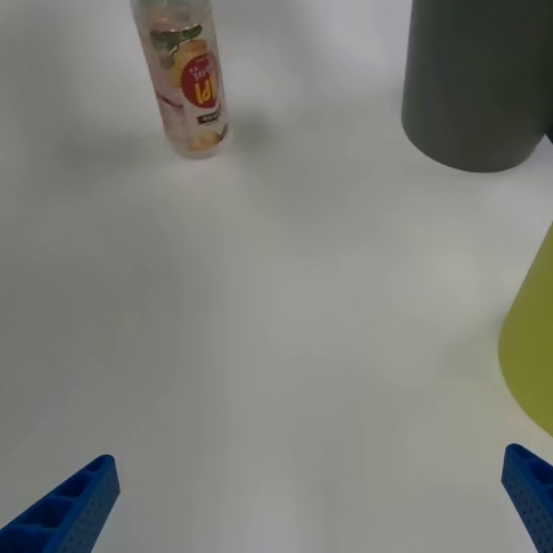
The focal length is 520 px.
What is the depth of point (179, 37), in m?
0.419
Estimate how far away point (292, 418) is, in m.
0.409
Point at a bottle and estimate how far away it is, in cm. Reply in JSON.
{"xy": [182, 53], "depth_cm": 43.3}
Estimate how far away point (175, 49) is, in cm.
42.7
